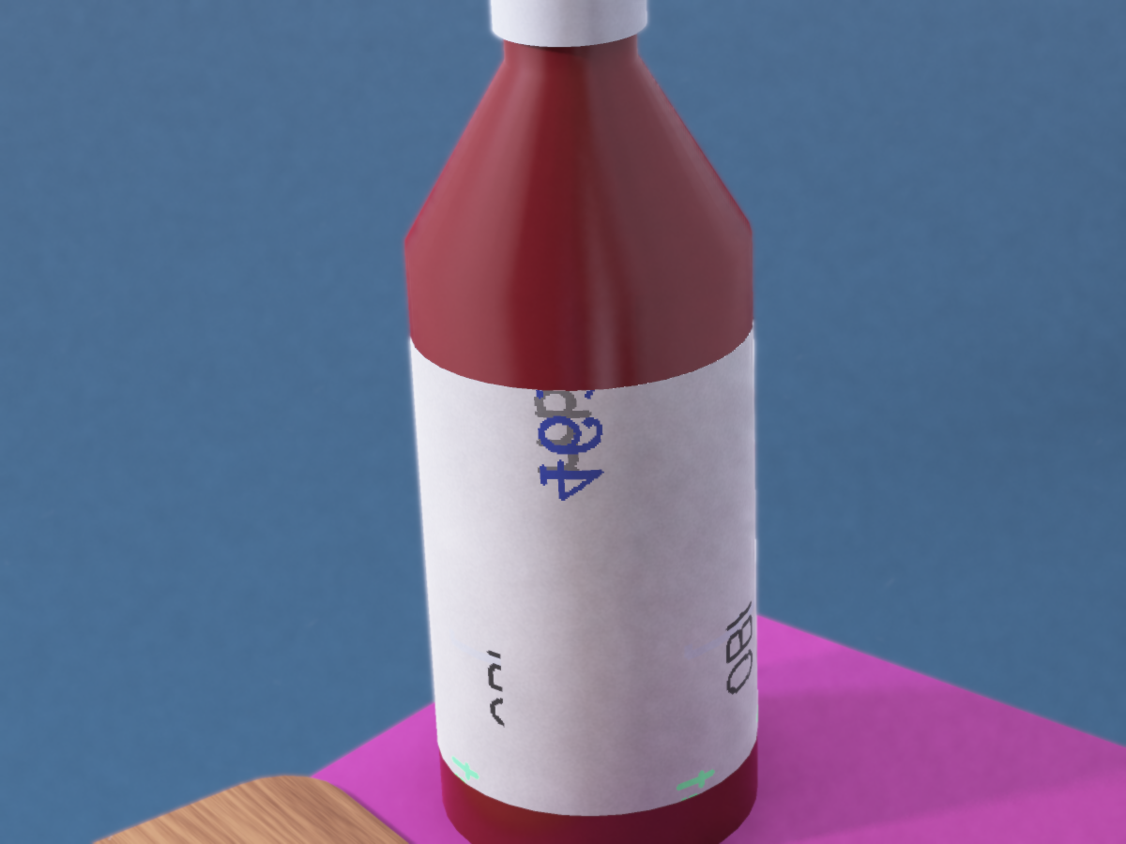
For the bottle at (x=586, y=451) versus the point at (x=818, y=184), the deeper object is the point at (x=818, y=184).
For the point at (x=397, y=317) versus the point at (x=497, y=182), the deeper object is the point at (x=397, y=317).
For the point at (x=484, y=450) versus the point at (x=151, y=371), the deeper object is the point at (x=151, y=371).
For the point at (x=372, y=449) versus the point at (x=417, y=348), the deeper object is the point at (x=372, y=449).
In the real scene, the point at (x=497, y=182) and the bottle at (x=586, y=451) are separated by 0.2ft, point to point.
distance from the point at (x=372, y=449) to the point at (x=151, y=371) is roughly 1.0ft
